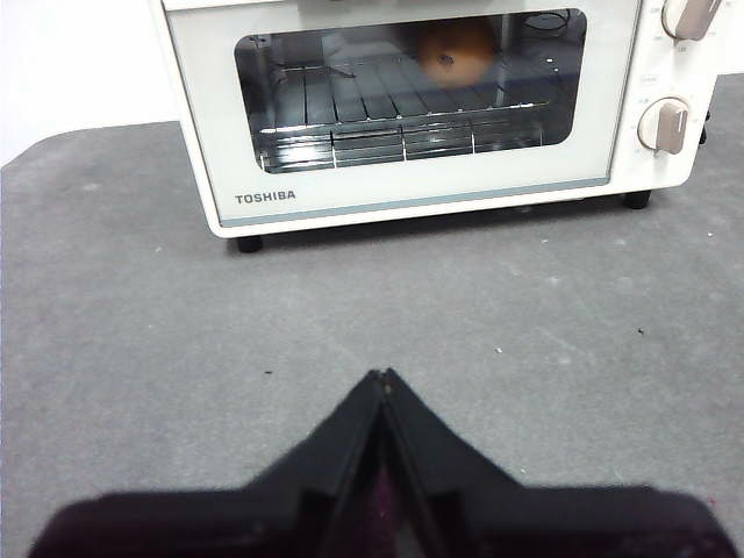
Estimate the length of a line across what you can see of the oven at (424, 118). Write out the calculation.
Actual size ≈ 36.0 cm
Edges: (181, 118), (705, 118)
Size in pixels = 705 - 181 = 524 px
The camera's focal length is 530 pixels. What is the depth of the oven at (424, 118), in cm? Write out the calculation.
Depth = focal length · actual size / size in pixels = 530 · 36.0 / 524 = 36.4 cm
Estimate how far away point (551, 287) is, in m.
0.35
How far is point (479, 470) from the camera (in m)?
0.08
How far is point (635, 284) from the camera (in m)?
0.35
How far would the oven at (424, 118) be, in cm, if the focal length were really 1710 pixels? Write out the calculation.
Depth = focal length · actual size / size in pixels = 1710 · 36.0 / 524 = 117.5 cm
